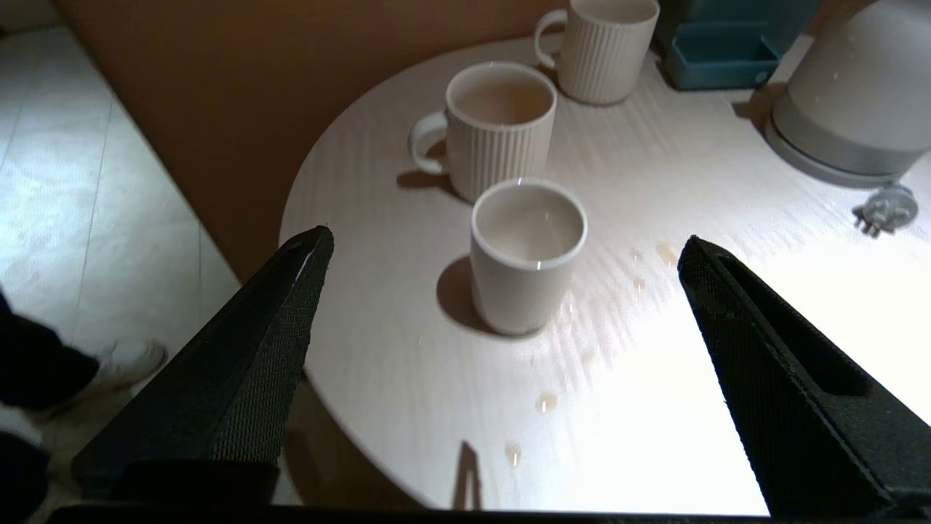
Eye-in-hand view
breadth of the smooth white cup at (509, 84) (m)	0.111
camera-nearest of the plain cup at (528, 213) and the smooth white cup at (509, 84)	plain cup
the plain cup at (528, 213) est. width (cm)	6.8
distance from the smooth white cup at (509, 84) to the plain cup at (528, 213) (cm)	15.3
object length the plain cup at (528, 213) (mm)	114
